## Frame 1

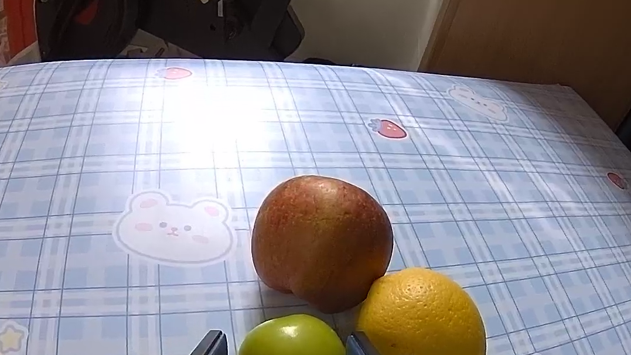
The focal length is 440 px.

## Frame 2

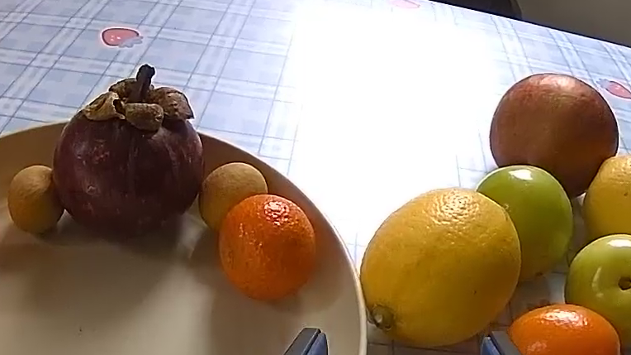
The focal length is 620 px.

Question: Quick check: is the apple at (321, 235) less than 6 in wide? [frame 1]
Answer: yes

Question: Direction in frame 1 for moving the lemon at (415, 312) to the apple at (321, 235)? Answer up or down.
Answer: up

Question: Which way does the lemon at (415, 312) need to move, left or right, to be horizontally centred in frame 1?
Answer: left

